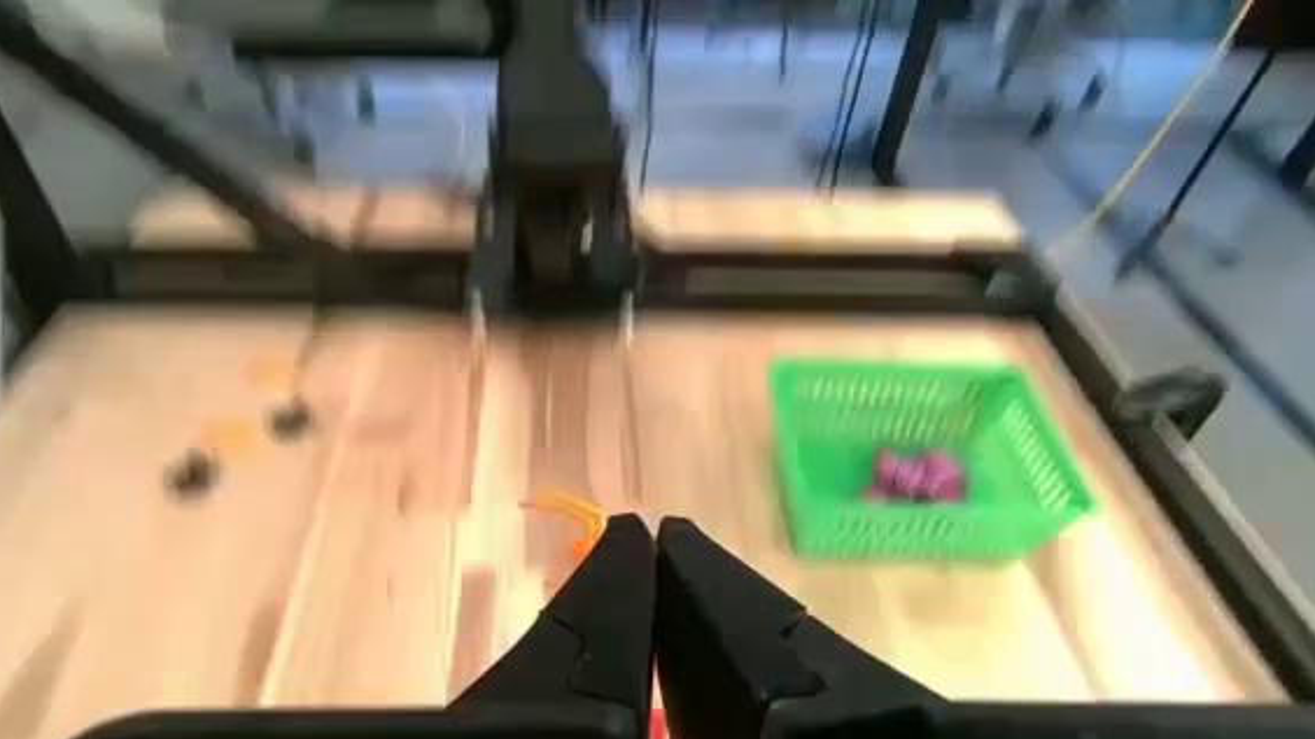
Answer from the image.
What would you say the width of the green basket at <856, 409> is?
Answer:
6.1 inches
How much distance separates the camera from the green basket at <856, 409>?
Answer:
18.1 inches
